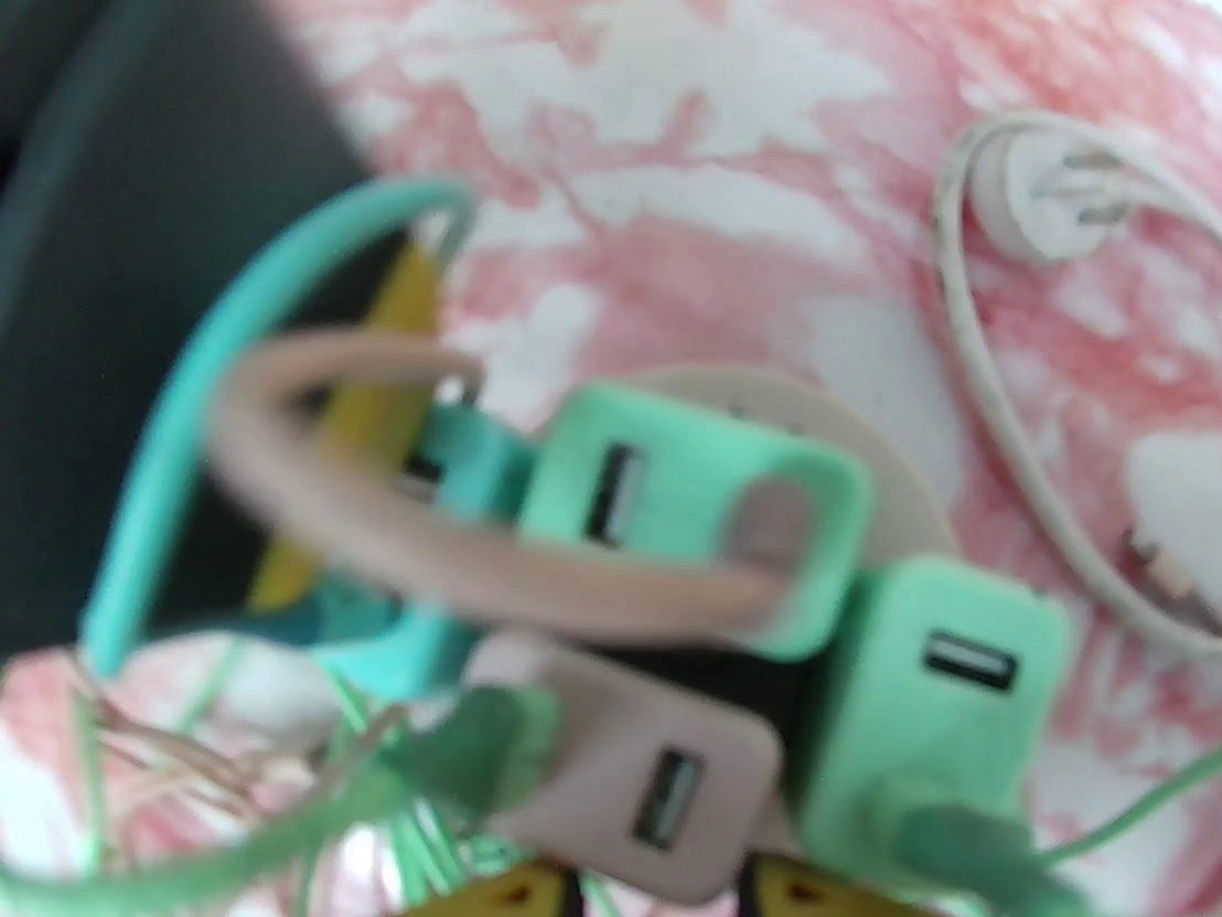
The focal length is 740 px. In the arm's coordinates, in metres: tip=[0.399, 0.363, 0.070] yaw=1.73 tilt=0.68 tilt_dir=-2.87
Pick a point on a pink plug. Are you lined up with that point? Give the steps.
Pink plug: at (652, 792)
Where the gripper would land, going straight down: (677, 901)
Gap right in the picture ≈ -0.002 m
Gap up in the picture ≈ 0.018 m
Picture right, in the arm's axes = (cos(yaw), sin(yaw)) = (cos(1.73), sin(1.73)) = (-0.159, 0.987)
Picture up, in the arm's axes = (-sin(yaw), cos(yaw)) = (-0.987, -0.159)
Move = gap right · picture right + gap up · picture up = -0.002 · (-0.159, 0.987) + 0.018 · (-0.987, -0.159) = (-0.017, -0.005) m
Target = tip + move = (0.399, 0.363) + (-0.017, -0.005) = (0.382, 0.358) m
Length of the move = √((-0.017)² + (-0.005)²) = 0.018 m
Lined up (within 0.02 m)? 0.018 < 0.02, so yes
